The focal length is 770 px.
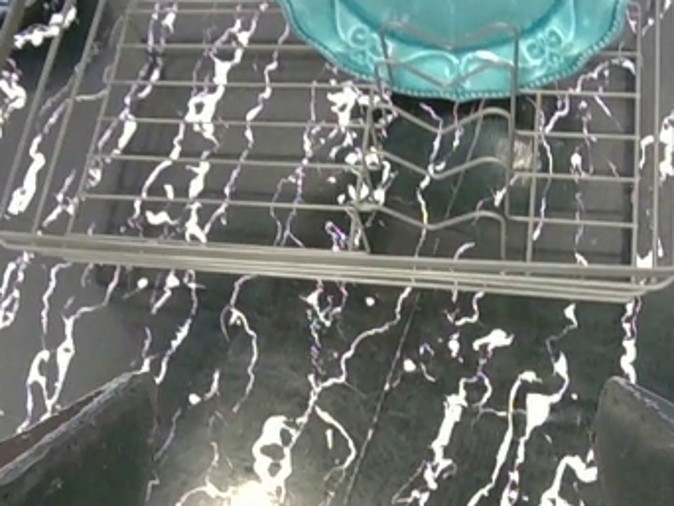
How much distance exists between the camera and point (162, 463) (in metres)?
0.473

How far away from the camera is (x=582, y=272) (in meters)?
0.461

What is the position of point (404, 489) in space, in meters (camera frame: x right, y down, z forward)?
(0.040, 0.137, 0.440)

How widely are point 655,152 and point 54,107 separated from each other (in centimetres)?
43.2

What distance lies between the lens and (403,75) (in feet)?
1.672

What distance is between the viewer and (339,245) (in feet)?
1.665

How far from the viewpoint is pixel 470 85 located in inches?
19.74

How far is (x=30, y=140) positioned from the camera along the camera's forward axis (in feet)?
1.927

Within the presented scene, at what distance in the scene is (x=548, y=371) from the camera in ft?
1.475

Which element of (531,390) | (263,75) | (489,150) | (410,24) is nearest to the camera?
(531,390)

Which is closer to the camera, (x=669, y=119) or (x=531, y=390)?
(x=531, y=390)

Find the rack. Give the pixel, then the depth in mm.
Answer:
(330, 150), 536 mm

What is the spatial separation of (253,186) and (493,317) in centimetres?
18.8

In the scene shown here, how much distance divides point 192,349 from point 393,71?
0.222 metres

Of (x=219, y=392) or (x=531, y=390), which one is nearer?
(x=531, y=390)

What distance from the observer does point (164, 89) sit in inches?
22.92

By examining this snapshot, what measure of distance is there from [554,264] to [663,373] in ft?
0.293

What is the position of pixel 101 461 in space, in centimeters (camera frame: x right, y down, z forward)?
(-3.7, 3.3, 12.2)
